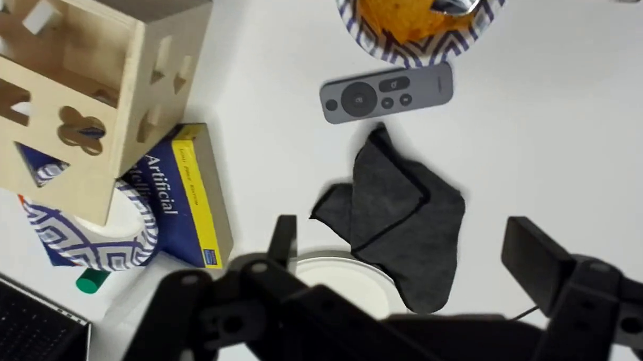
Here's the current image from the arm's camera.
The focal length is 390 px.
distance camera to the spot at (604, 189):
45.7 centimeters
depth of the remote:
41.9 centimeters
